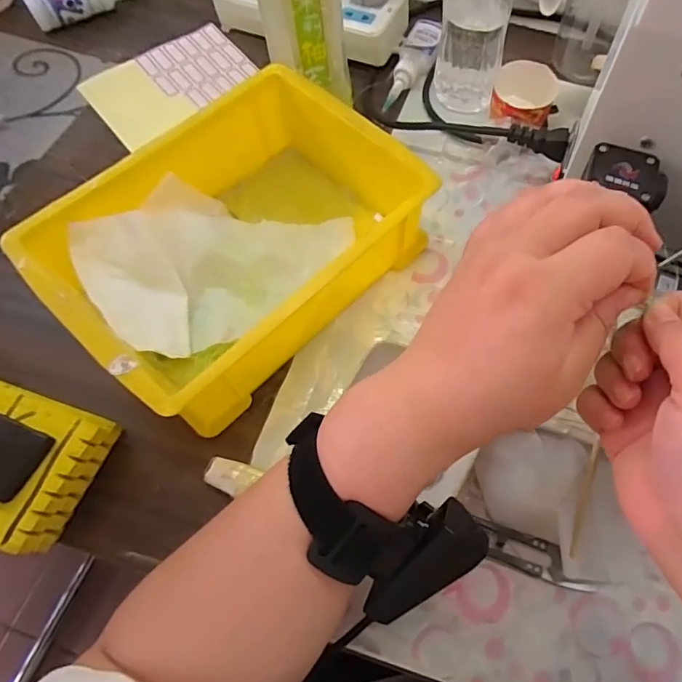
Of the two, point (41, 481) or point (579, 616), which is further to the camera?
point (41, 481)

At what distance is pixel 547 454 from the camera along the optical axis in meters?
0.309

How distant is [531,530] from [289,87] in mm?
373

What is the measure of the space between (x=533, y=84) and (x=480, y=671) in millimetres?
465

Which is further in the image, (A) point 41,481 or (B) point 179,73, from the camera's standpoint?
(B) point 179,73

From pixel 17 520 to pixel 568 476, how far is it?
33.1 centimetres

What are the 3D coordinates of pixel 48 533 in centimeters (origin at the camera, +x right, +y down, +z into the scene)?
(-17.4, 11.8, 33.1)

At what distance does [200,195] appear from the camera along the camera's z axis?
418mm

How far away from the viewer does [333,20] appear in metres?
0.389

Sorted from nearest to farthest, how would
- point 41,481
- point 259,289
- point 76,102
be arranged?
point 41,481 < point 259,289 < point 76,102

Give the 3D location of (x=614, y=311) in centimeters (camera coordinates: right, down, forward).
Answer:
(11.6, -1.3, 19.7)

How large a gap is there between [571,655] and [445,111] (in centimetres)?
46.3

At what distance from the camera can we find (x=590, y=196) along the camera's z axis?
0.188m

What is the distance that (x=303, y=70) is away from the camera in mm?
411

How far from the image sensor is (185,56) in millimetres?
536

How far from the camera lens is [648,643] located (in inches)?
10.91

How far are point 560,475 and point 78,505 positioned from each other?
31.6cm

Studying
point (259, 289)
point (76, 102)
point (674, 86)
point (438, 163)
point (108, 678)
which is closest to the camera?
point (108, 678)

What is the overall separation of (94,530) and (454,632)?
9.49 inches

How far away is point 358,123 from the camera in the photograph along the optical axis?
0.378 m

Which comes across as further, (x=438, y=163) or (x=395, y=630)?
(x=438, y=163)

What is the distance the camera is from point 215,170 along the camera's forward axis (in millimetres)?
431

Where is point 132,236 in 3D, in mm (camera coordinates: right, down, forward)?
(-144, -74, 386)
